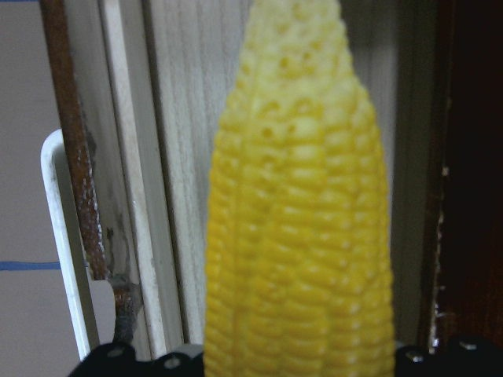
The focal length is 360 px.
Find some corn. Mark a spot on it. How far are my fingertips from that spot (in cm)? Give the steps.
Where the fingertips would meet: pixel (281, 320), depth ≈ 16.0 cm
Corn: pixel (299, 275), depth ≈ 10.0 cm
Ahead = object depth - fingertip depth = 10.0 - 16.0 = -6.0 cm
Right of the fingertips ≈ 0.0 cm
Down from the fingertips ≈ -3.4 cm
Total distance = sqrt(ahead^2 + right^2 + down^2) = sqrt((-6.0)^2 + 0.0^2 + (-3.4)^2) = 6.9 cm
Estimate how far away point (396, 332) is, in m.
0.164
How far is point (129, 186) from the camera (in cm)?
17.0
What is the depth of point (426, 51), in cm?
15.0
